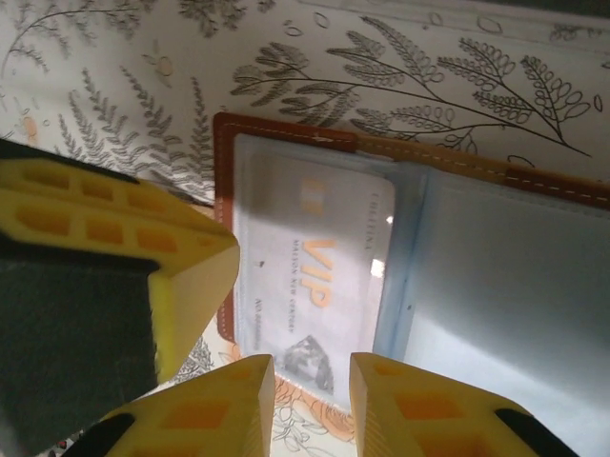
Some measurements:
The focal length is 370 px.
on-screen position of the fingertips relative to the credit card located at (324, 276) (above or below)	below
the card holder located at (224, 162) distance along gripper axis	2.8 in
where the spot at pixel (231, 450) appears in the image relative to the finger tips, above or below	below
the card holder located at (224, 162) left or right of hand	left
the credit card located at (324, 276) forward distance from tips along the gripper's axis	1.5 in
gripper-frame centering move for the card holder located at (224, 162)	left 1.3 in / up 1.3 in
